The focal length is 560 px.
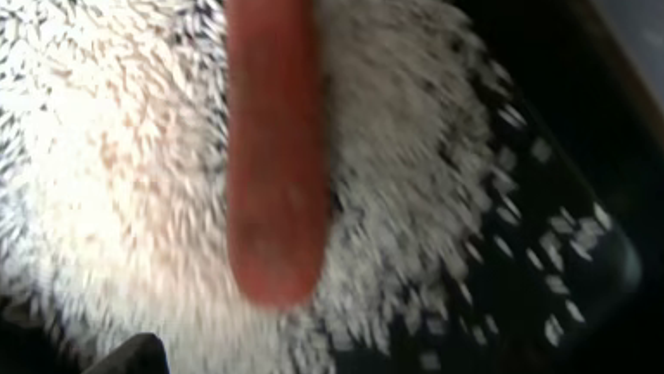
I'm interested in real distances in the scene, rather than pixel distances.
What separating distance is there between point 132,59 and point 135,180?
0.115ft

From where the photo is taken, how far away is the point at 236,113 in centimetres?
14.5

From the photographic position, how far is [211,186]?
16.9cm

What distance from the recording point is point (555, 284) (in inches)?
8.12

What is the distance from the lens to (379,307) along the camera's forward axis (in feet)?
0.64

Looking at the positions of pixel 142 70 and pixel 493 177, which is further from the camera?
pixel 493 177

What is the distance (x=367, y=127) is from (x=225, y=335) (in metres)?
0.08

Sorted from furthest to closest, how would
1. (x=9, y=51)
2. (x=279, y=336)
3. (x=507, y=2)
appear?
(x=279, y=336) → (x=507, y=2) → (x=9, y=51)

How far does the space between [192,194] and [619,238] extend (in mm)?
153

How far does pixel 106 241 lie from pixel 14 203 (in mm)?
27

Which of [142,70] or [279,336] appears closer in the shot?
[142,70]

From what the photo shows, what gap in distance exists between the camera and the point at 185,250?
0.17 metres

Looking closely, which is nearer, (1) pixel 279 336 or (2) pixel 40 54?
(2) pixel 40 54

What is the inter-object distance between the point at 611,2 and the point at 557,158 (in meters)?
0.05

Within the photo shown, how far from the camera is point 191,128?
163mm

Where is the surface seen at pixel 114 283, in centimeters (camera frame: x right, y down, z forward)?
(-6.7, 2.9, 17.4)

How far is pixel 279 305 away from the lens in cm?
16.0

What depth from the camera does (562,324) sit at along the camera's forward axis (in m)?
0.21

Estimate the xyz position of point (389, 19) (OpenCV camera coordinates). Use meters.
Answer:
(0.017, -0.049, 0.164)

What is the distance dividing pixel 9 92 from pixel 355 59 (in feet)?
0.32

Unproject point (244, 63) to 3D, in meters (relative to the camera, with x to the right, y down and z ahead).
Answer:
(-0.022, -0.031, 0.141)

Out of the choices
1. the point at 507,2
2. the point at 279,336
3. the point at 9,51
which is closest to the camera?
the point at 9,51

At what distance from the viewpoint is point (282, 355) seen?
0.19m
